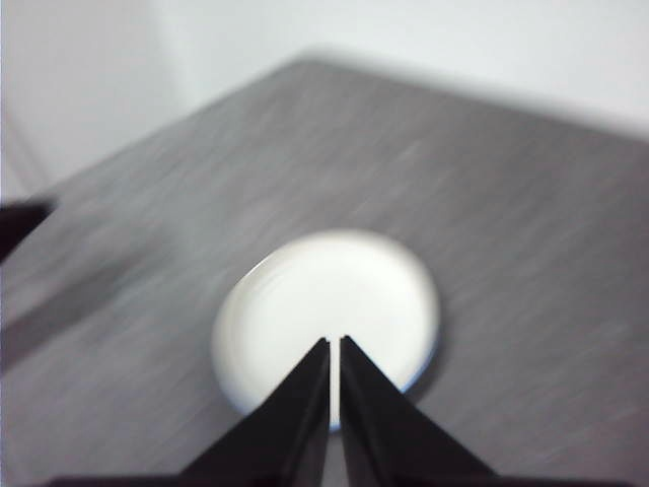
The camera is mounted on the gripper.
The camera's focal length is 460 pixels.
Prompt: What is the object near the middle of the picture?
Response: It is a round white dish that looks like a plate.

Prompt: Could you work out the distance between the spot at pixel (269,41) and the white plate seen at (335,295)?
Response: 75.9 cm.

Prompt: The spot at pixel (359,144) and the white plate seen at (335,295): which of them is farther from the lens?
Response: The spot at pixel (359,144).

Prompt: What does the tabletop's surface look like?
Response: mottled dark grey

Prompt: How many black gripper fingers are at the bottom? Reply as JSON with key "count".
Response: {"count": 2}

